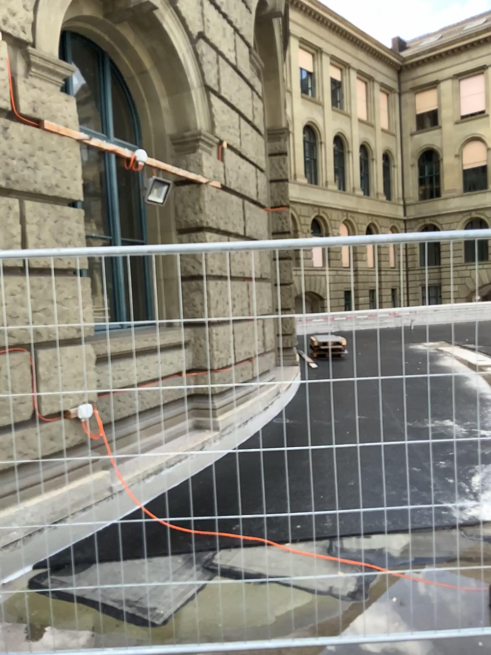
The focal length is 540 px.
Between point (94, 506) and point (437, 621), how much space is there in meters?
2.39

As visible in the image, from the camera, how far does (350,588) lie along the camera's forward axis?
3.09m

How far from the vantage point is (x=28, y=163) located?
3613mm

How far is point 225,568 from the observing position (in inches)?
134

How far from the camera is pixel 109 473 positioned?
4.07m

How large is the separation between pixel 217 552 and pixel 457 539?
1573mm

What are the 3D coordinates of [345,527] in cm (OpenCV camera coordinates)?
(69, 141, 378)

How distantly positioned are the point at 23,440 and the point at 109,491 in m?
0.83

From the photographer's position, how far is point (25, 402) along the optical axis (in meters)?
3.52

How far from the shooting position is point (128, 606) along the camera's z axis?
3.01 metres

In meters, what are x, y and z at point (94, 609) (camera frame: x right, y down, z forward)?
(-0.85, 1.59, 3.02)

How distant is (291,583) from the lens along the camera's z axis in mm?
3176

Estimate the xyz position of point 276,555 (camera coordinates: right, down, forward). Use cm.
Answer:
(19, 149, 350)

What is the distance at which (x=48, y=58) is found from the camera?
12.4 feet

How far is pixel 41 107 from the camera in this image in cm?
373
